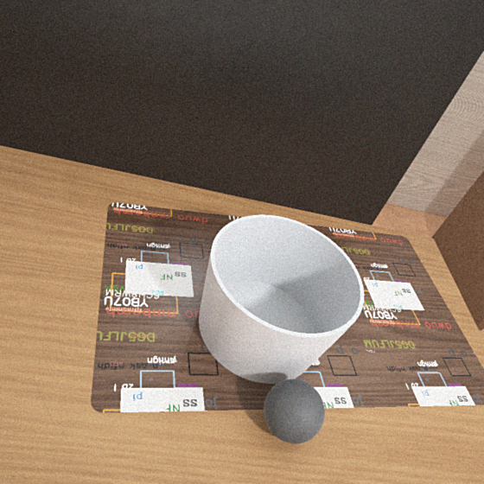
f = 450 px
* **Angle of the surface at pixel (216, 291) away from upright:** 5°
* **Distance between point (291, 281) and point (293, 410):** 219 millimetres
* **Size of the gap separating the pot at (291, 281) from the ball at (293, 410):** 13 millimetres
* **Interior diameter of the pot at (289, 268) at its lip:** 180 millimetres
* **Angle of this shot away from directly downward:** 49°
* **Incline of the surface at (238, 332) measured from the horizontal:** 84°
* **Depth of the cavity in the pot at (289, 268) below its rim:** 113 millimetres
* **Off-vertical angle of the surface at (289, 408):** 53°
